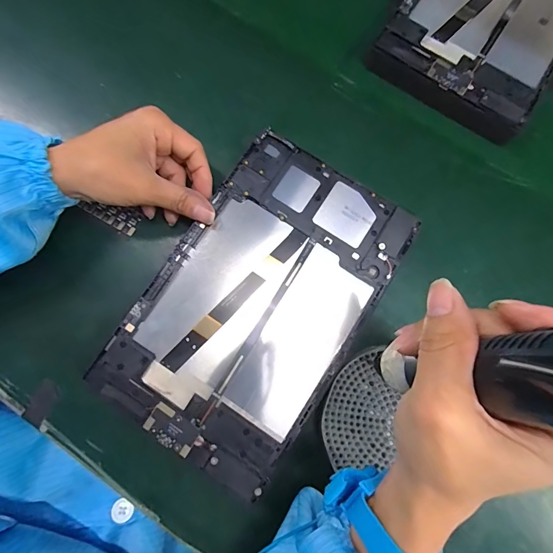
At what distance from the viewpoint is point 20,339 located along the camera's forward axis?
0.935 ft

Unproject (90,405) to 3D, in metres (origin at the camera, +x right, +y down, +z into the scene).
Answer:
(-0.143, 0.098, 0.269)

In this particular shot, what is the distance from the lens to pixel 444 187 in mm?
321

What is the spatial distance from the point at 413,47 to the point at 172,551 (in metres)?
0.53

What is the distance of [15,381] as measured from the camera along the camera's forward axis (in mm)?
275

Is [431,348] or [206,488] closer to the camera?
[431,348]

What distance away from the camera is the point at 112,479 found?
0.27 meters

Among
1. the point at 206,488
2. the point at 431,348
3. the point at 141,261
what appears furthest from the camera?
the point at 141,261

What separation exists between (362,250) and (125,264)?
0.20 m

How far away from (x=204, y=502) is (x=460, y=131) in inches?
14.96

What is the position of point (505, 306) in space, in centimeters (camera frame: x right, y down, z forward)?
(9.7, 1.2, 15.3)

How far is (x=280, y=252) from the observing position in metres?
0.27

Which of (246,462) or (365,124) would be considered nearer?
(246,462)

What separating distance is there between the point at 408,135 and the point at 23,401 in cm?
39.1

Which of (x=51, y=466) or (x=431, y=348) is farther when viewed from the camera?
(x=51, y=466)

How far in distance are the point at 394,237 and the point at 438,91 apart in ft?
0.49

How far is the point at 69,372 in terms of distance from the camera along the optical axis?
28.1cm

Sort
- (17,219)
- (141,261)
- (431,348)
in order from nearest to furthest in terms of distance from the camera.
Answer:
1. (431,348)
2. (17,219)
3. (141,261)

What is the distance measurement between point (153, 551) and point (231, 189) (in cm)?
34.7

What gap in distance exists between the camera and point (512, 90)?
1.000 feet

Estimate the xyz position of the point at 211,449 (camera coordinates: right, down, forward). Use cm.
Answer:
(-4.6, 12.0, 24.9)

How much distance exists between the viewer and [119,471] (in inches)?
10.57

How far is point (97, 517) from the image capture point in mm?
325
